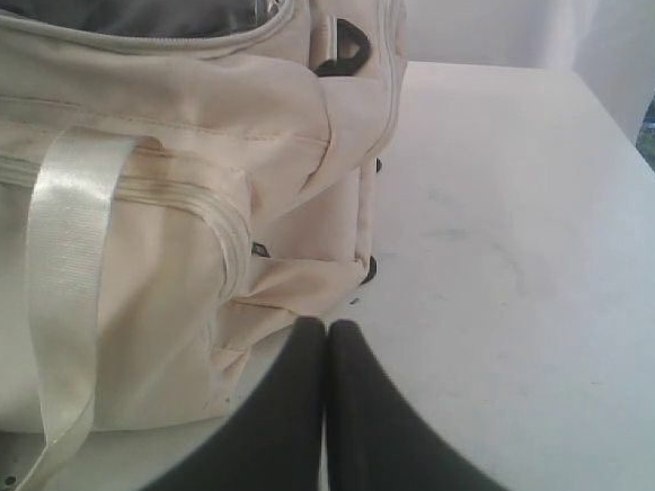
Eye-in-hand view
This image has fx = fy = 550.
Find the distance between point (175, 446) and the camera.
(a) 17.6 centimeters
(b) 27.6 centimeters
(b) 27.6 centimeters
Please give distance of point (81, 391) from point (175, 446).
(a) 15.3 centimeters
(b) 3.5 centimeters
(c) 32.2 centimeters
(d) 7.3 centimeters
(d) 7.3 centimeters
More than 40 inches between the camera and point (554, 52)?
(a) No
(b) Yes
(a) No
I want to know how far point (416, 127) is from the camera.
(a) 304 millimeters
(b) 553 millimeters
(b) 553 millimeters
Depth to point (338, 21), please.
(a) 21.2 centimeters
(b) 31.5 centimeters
(b) 31.5 centimeters
